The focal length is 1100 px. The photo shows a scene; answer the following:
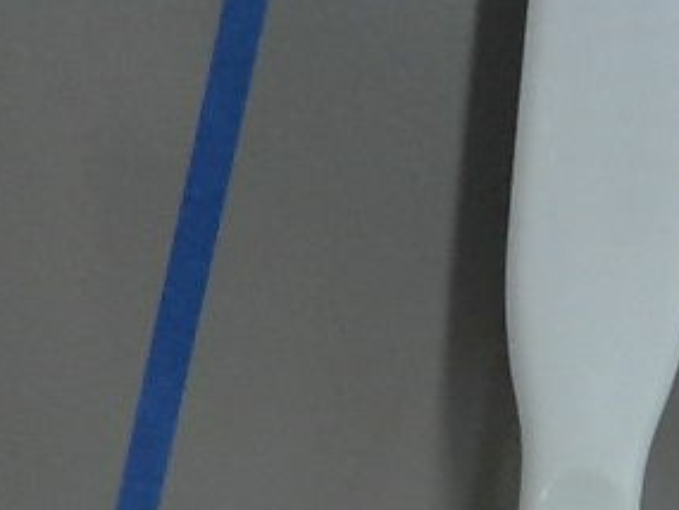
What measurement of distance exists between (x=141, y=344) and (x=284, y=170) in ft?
0.177

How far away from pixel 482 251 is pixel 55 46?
11.0 centimetres

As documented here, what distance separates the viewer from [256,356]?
26.8cm

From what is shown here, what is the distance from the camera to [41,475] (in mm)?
275

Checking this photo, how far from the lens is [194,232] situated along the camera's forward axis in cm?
26.8

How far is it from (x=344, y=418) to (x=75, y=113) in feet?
0.312

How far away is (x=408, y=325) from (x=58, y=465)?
91 millimetres

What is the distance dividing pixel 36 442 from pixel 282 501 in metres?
0.060

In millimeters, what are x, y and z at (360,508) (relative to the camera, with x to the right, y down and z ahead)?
(5, 62, 267)

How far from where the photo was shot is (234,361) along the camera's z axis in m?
0.268

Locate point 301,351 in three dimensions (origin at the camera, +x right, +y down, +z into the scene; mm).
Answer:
(-9, 23, 266)

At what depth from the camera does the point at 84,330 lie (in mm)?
272

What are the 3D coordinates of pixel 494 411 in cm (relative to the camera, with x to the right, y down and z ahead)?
(3.7, 3.8, 26.2)

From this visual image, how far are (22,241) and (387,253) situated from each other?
0.281 feet

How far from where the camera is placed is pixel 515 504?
262 mm

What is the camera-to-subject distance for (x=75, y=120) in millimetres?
269

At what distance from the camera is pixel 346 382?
0.266 meters

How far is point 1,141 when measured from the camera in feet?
0.891
